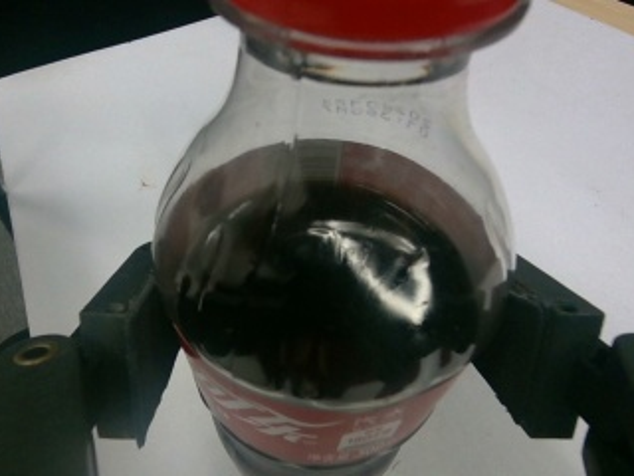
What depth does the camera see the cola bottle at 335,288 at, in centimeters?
About 6.2 centimeters.
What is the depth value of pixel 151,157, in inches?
About 11.3 inches.
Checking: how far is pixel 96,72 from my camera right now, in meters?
About 0.354 meters.
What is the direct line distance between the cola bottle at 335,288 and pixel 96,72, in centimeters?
About 38.1 centimeters.
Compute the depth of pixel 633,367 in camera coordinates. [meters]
About 0.064 meters.
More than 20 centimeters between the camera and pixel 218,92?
Yep.
